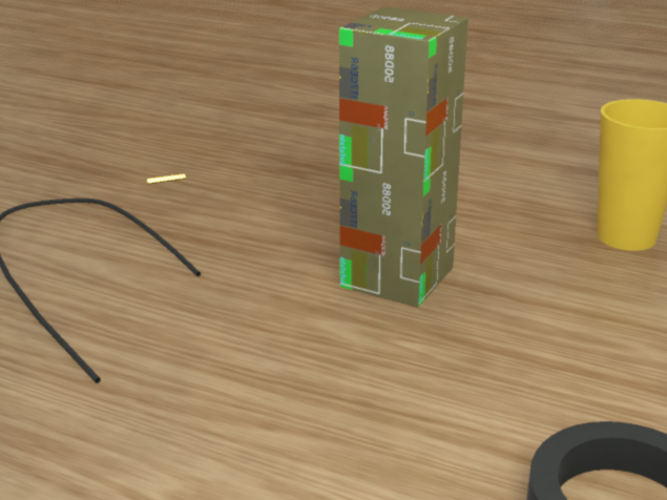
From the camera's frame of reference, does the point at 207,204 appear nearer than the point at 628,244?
No

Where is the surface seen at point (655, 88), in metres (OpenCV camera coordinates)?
(0.399, -0.199, 1.164)

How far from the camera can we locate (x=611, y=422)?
55.4 centimetres

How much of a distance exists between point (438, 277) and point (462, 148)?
0.949 ft

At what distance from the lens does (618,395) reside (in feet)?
2.02

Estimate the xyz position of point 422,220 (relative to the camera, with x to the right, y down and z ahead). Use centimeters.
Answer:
(6.4, -2.1, 68.0)

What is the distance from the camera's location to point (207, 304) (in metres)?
0.72

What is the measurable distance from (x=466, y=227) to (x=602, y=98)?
399mm

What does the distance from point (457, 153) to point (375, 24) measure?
0.12 m

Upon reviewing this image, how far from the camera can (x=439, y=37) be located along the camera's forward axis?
632 millimetres

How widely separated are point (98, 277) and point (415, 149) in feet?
0.91

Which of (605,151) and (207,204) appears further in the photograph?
(207,204)

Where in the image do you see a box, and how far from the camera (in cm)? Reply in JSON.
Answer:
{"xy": [399, 150], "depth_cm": 66.3}

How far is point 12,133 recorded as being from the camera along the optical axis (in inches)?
40.76

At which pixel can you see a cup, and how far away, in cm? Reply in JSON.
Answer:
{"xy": [637, 169], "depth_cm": 75.1}

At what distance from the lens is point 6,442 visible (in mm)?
582

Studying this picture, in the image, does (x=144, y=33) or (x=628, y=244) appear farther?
(x=144, y=33)

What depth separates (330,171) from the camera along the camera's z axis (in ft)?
3.09

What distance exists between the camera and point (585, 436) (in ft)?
1.78
